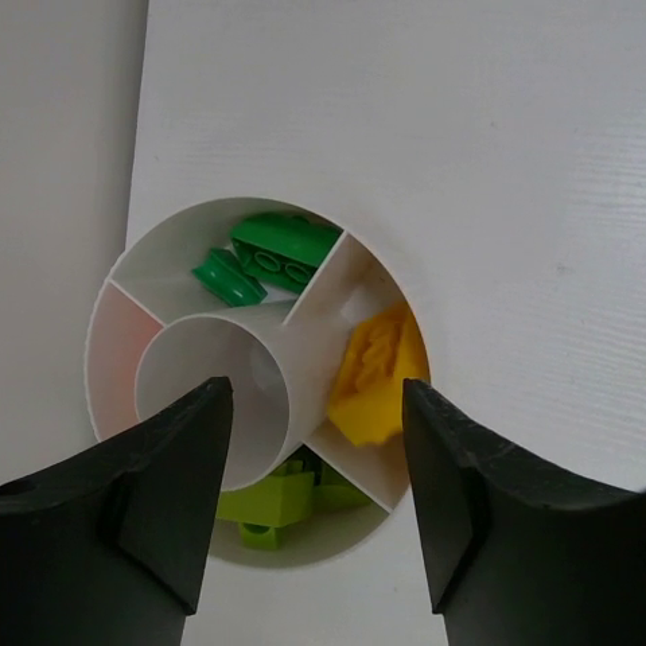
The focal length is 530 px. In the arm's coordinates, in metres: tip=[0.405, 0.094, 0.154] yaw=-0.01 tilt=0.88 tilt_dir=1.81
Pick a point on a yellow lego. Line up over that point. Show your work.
Yellow lego: at (385, 355)
Spot straight below the gripper: (362, 365)
Error right in the picture ≈ 0.010 m
Error up in the picture ≈ 0.004 m
Picture right, in the arm's axes = (cos(yaw), sin(yaw)) = (cos(-0.01), sin(-0.01)) = (1.000, -0.010)
Picture up, in the arm's axes = (-sin(yaw), cos(yaw)) = (0.010, 1.000)
Move = error right × picture right + error up × picture up = 0.010 × (1.000, -0.010) + 0.004 × (0.010, 1.000) = (0.010, 0.004) m
Target = tip + move = (0.405, 0.094) + (0.010, 0.004) = (0.415, 0.098) m
Distance to move = √(0.010² + 0.004²) = 0.011 m
Lined up to begin with (within 0.02 m)? 0.011 < 0.02, so yes
